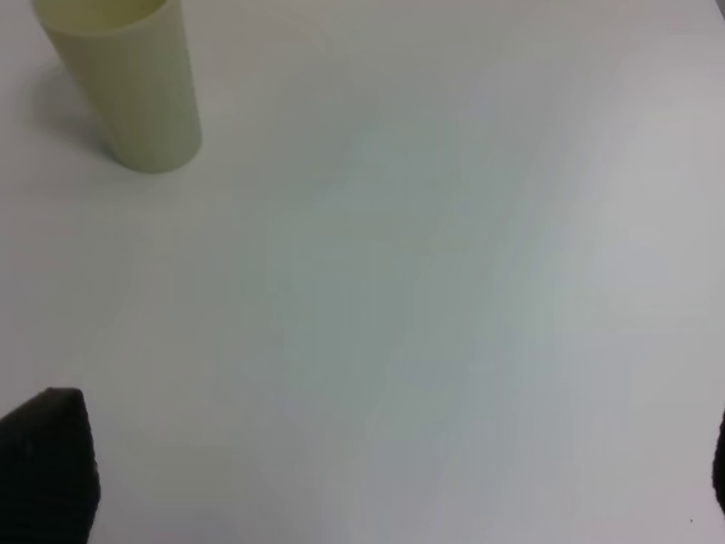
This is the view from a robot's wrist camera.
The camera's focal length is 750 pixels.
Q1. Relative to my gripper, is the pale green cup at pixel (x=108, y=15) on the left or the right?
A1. Left.

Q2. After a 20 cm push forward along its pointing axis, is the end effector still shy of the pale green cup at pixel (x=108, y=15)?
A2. Yes.

